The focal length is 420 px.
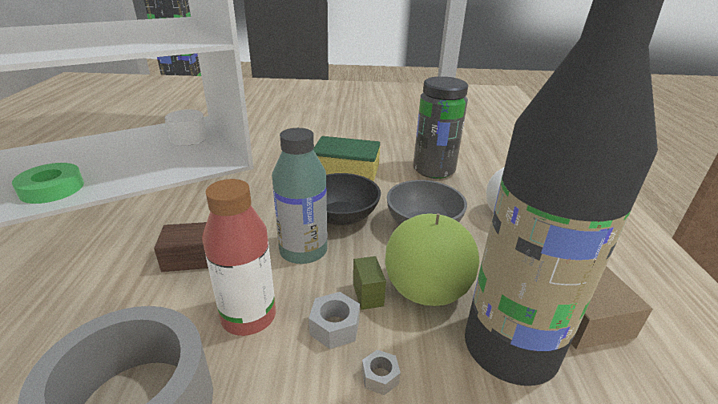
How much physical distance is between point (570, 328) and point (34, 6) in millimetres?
1564

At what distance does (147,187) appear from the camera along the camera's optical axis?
0.527 meters

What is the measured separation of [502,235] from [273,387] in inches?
7.71

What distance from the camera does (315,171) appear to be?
0.377 meters

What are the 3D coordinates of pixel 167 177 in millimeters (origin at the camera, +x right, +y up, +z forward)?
(-254, 32, 549)

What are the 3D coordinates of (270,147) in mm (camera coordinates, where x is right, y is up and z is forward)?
(-139, 86, 650)

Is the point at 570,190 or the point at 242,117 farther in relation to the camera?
the point at 242,117

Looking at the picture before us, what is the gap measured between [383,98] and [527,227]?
66.0 cm

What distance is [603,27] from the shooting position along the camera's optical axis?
0.203 m

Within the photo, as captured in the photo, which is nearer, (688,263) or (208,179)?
(688,263)

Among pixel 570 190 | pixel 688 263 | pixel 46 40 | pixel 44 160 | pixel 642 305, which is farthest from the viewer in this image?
pixel 44 160

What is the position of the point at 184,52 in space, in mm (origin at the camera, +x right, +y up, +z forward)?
(-198, 170, 472)

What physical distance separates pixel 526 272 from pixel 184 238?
0.306 meters

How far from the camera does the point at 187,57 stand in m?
1.783

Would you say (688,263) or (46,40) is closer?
(688,263)

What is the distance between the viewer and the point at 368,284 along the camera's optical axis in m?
0.354

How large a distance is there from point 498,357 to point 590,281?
9.0 cm

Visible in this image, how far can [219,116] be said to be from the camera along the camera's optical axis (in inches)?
25.97

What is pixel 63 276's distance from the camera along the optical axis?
0.395 meters

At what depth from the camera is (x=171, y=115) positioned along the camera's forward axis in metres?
0.635

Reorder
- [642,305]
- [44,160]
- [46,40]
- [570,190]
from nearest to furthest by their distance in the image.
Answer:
[570,190] < [642,305] < [46,40] < [44,160]

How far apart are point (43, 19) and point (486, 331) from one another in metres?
1.510

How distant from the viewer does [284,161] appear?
1.222 ft
